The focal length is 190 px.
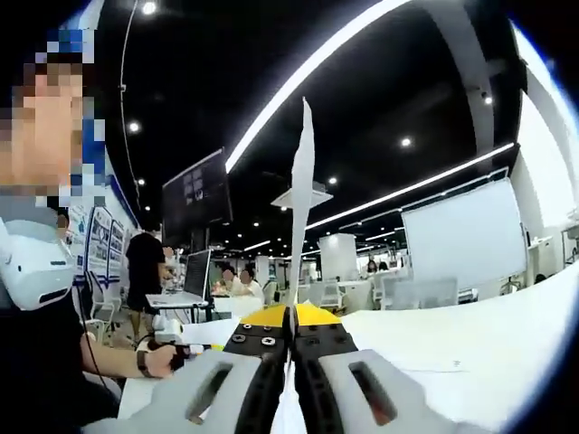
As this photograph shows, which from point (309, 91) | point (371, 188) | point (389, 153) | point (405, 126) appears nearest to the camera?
point (309, 91)

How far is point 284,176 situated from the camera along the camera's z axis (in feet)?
11.521

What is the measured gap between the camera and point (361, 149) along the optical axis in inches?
110.89

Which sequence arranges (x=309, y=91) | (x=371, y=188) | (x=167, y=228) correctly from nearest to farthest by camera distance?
(x=167, y=228) < (x=309, y=91) < (x=371, y=188)

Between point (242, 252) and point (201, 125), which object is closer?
point (201, 125)

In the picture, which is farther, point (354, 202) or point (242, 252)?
point (242, 252)

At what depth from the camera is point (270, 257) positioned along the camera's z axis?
5.578 meters

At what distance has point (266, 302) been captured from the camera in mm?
2734

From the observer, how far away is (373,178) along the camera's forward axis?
355.5 centimetres

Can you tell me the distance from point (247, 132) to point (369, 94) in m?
1.559

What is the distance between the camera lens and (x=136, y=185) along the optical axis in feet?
10.277

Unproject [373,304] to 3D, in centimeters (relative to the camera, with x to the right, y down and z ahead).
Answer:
(164.9, 167.1, 325.3)

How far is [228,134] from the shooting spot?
243.3 centimetres

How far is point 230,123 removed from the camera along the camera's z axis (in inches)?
88.68

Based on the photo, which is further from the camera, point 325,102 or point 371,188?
point 371,188

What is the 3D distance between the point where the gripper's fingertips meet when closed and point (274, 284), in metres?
3.068

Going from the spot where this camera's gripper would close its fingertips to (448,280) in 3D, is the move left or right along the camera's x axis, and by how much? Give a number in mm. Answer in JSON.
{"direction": "right", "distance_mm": 837}

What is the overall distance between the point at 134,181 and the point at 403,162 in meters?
5.370

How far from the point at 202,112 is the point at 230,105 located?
39.6cm

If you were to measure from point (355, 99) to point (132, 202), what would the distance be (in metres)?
5.188

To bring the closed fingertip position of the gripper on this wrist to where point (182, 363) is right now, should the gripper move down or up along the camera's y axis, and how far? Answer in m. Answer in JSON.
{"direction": "down", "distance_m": 0.274}

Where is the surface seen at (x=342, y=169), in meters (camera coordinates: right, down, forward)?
(0.970, -0.925, 3.338)

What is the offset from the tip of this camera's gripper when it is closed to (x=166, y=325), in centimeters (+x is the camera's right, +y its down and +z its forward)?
(-30.5, 19.8, 20.4)

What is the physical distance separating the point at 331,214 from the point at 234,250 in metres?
2.984

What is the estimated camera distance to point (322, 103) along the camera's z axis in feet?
6.655

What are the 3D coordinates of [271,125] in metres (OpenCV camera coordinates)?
(-0.241, -1.287, 2.367)

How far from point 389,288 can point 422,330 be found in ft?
5.635
